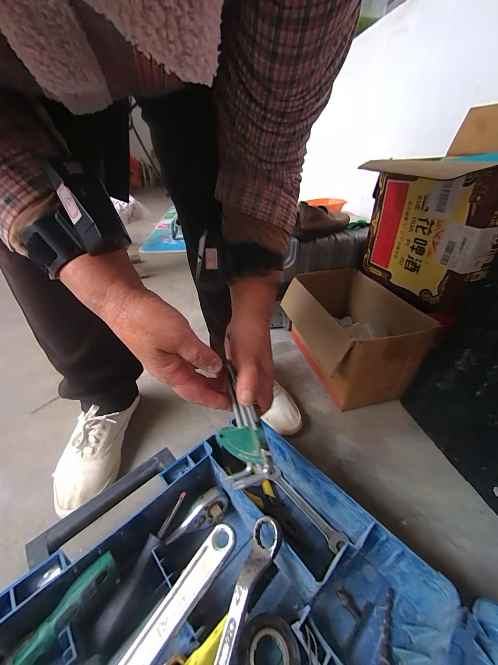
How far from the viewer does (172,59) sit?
0.10 meters

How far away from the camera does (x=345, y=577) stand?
1.072 feet

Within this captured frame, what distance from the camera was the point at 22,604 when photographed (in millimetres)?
252

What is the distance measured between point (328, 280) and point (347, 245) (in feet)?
0.34

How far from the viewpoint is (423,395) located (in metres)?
0.51

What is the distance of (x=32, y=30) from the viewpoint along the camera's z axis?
121 millimetres

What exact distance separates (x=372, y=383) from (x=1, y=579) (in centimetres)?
62.8

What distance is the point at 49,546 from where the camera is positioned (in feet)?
0.98

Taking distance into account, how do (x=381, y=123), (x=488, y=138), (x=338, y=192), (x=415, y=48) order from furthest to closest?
(x=338, y=192) → (x=381, y=123) → (x=415, y=48) → (x=488, y=138)

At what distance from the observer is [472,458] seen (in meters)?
0.42

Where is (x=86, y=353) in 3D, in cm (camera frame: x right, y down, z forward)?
(-24.8, 3.1, 39.2)

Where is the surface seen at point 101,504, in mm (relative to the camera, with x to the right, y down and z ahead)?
(-198, 229, 343)

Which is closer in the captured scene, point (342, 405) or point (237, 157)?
point (237, 157)

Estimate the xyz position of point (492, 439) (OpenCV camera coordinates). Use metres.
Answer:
(0.377, 0.165, 0.398)

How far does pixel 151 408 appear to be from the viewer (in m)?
0.56

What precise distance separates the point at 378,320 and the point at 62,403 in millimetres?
728

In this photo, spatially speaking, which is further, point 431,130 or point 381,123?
point 381,123

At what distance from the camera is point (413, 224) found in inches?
20.62

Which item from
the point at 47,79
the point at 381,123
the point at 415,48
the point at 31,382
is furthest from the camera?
the point at 381,123

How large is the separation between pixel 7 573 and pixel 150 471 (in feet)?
0.68

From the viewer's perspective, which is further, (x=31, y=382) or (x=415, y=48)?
(x=415, y=48)

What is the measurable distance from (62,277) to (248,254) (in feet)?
0.61

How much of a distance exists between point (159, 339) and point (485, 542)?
517mm
